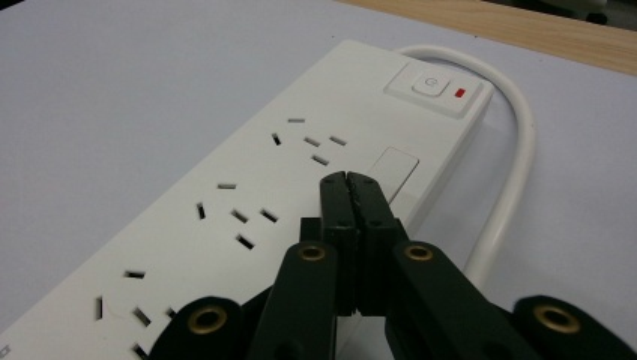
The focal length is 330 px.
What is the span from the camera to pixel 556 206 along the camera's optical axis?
0.138m

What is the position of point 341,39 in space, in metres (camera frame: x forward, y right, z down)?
(0.232, 0.017, -0.100)

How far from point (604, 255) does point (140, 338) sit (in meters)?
0.166

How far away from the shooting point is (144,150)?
18.2 cm

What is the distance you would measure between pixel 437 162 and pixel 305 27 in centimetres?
17.3

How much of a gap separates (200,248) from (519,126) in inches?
5.96

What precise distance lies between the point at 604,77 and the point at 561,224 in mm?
111

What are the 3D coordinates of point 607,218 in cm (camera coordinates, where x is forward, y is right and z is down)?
(13.3, 11.9, 1.6)

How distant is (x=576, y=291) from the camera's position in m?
0.117

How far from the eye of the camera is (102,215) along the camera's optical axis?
0.157 meters

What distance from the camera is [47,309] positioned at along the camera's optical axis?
0.105 meters

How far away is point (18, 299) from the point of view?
0.134m

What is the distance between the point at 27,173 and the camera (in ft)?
0.588

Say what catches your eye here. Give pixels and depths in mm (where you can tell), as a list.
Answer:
- round white cable (523,150)
- switch (434,89): 149 mm

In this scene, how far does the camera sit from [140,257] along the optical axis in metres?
0.113

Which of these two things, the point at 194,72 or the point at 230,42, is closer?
the point at 194,72

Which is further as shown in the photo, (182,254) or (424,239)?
(424,239)

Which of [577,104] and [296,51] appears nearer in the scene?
[577,104]
